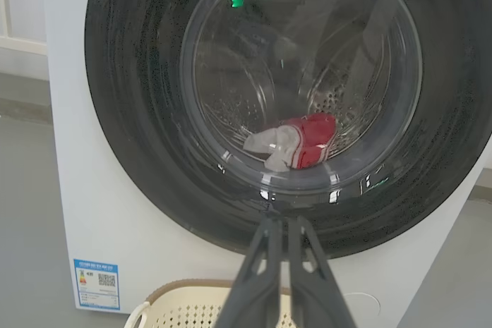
Carrying the cream basket near (177, 313) to the sticker means a horizontal move to the left in the frame.
the on-screen vertical direction for getting the sticker to the washing machine near (236, 27) is up
The answer for where the cream basket near (177, 313) is vertically in the image relative to the washing machine near (236, 27) is down.
Compared with the sticker, the washing machine near (236, 27) sits to the right in the photo.
